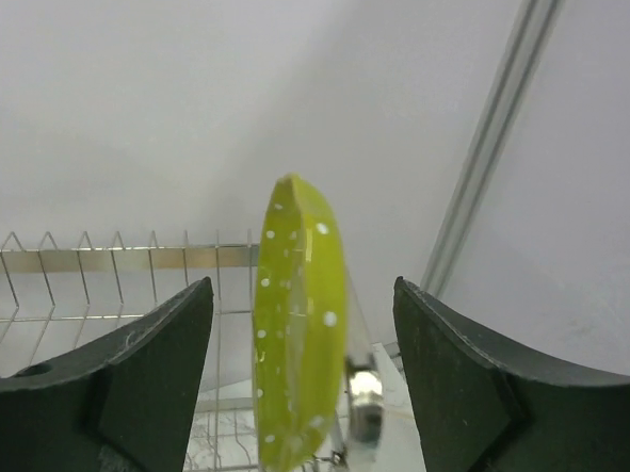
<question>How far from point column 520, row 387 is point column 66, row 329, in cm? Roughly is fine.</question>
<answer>Around 54 centimetres.</answer>
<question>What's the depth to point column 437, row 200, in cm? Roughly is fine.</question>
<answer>Looks like 59 centimetres.</answer>
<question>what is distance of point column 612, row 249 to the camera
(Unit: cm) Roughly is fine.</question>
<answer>Somewhere near 43 centimetres.</answer>
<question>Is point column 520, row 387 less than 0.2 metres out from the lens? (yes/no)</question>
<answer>yes</answer>
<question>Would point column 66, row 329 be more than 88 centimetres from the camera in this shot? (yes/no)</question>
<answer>no</answer>
